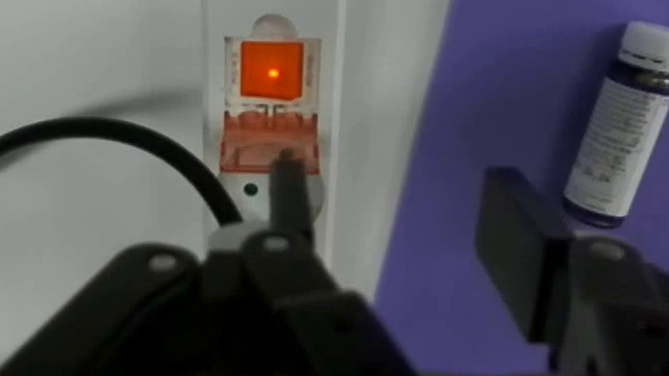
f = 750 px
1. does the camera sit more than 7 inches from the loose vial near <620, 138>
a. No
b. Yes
b
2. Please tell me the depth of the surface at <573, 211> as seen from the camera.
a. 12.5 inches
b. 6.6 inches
a
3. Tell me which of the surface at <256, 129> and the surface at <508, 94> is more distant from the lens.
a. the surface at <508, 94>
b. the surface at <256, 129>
a
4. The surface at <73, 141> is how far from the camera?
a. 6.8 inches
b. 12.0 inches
b
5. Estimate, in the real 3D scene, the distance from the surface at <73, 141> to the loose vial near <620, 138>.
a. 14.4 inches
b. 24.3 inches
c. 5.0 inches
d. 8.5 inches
d
